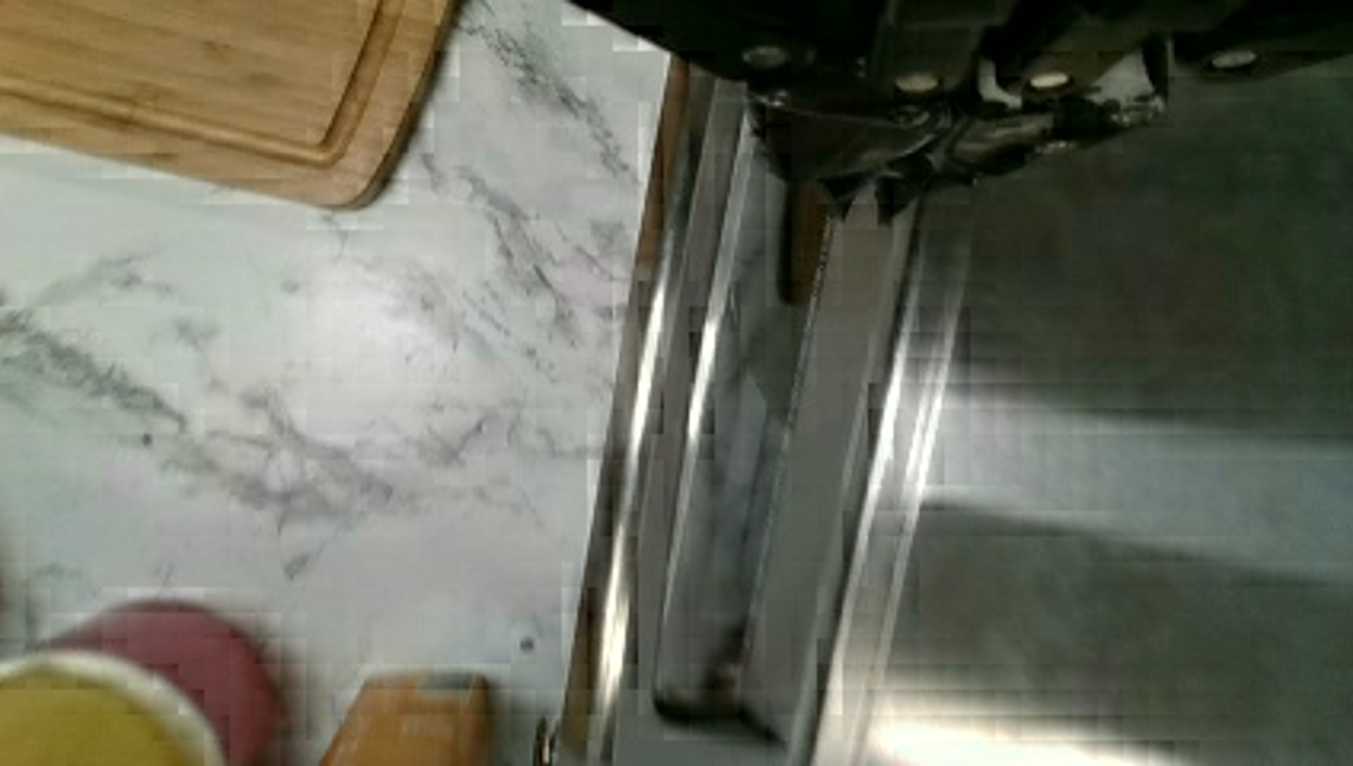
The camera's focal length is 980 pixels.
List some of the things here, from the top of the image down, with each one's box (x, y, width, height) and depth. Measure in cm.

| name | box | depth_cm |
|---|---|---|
| wooden cutting board | [0, 0, 453, 207] | 39.4 |
| red round object | [45, 600, 236, 166] | 38.7 |
| yellow round object | [0, 664, 201, 102] | 32.2 |
| orange object | [322, 673, 169, 93] | 39.5 |

